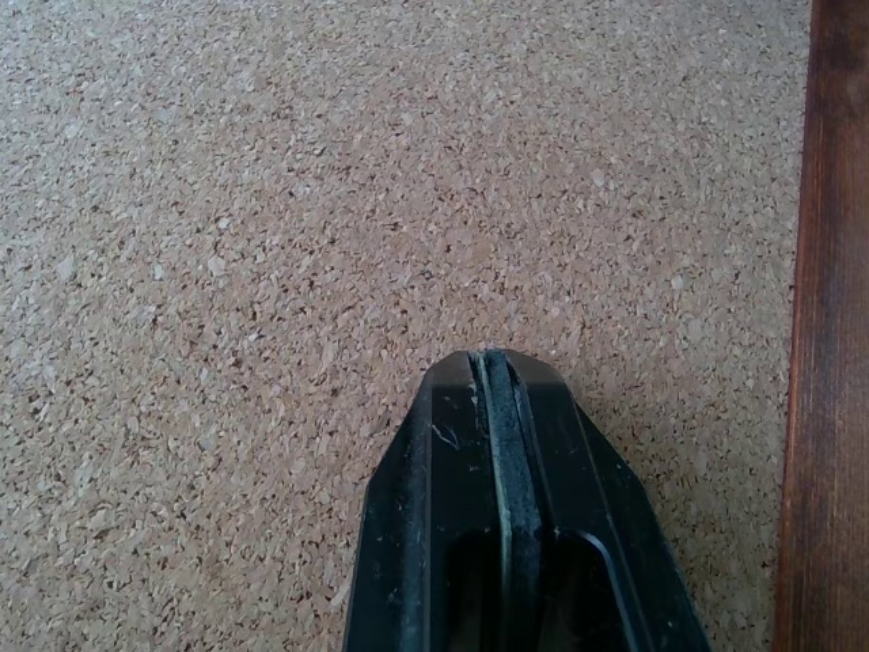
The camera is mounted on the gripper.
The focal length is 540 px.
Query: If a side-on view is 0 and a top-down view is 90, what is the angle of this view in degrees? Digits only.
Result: 68
